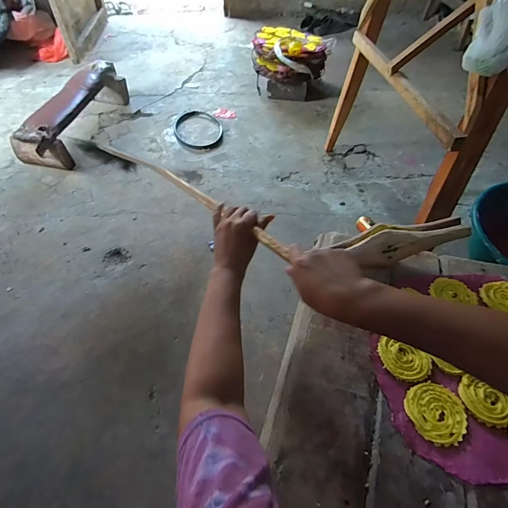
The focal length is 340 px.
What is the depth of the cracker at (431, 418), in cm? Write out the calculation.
Opposite edges: (435, 383), (435, 445)
Actual size ≈ 8.6 cm
Size in pixels = 445 − 383 = 62 px
Distance from the camera = focal length × actual size / size in pixels = 340 × 8.6 / 62 = 47.2 cm
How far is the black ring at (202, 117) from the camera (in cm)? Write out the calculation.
Opposite edges: (173, 130), (223, 130)
Actual size ≈ 22.4 cm
Size in pixels = 223 − 173 = 50 px
Distance from the camera = focal length × actual size / size in pixels = 340 × 22.4 / 50 = 152.3 cm
